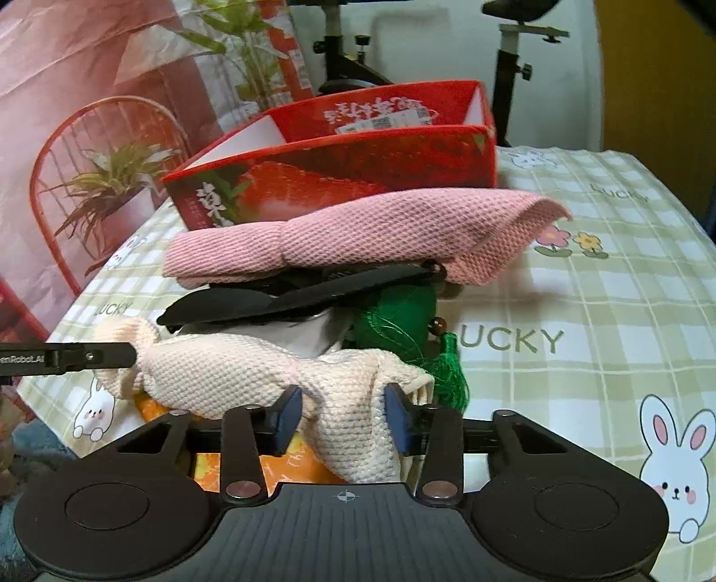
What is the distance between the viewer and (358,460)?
0.131 metres

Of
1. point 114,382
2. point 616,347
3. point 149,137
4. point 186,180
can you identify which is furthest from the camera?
point 149,137

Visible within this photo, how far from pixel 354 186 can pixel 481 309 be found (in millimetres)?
130

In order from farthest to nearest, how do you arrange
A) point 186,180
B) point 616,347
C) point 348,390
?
1. point 186,180
2. point 616,347
3. point 348,390

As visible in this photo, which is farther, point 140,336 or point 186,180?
point 186,180

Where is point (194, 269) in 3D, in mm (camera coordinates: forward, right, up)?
(283, -136, 40)

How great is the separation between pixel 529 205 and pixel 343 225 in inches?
4.89

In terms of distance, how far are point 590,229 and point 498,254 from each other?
0.568 ft

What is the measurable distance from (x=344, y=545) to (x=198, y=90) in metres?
0.931

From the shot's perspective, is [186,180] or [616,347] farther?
[186,180]

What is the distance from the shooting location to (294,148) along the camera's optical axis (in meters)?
0.221

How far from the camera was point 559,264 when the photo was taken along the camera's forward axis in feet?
0.801

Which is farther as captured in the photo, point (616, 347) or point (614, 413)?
point (616, 347)

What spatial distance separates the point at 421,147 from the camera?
19.0 centimetres

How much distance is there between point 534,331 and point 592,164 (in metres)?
0.372

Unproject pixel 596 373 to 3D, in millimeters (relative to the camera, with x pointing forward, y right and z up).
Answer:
(169, 165, -39)

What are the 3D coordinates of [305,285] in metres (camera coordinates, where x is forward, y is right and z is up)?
(0.261, -0.030, 0.022)

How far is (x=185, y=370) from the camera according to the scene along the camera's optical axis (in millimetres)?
174

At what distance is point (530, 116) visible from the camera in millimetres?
942

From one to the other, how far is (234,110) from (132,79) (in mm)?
319

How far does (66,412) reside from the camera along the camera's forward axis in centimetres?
27.3

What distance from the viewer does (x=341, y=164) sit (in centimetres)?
22.0

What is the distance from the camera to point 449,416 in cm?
8.7
